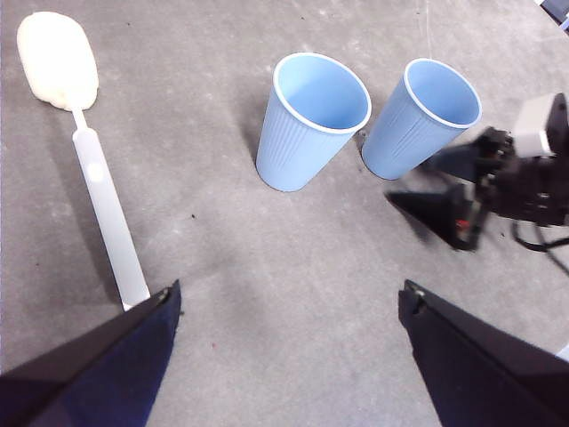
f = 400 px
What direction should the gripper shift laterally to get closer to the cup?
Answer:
Right.
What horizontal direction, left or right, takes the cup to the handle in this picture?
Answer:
Left.
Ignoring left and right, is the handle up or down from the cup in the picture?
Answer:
Down.
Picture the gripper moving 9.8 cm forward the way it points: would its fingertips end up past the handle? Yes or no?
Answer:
No.
